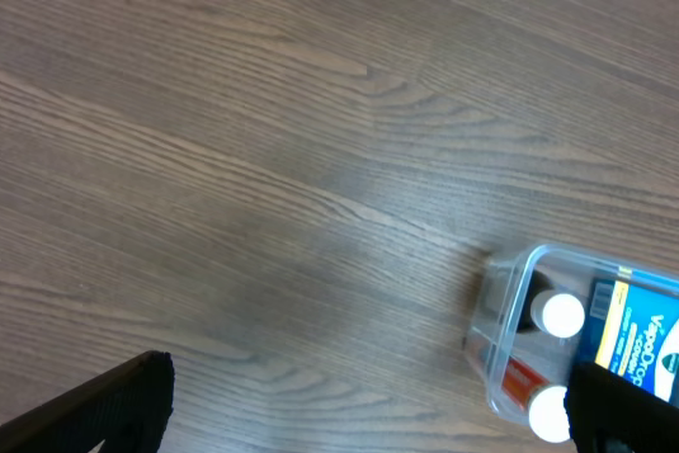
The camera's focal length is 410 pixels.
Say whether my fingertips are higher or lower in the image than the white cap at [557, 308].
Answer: Lower
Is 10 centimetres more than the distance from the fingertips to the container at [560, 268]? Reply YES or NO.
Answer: NO
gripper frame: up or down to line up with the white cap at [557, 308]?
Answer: Down
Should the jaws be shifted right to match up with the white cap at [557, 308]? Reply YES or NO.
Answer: YES
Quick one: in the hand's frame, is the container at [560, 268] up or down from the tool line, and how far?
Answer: Down: 13.7 centimetres
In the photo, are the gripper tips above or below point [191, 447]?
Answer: Above
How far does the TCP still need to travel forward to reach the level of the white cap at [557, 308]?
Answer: Around 15.4 centimetres
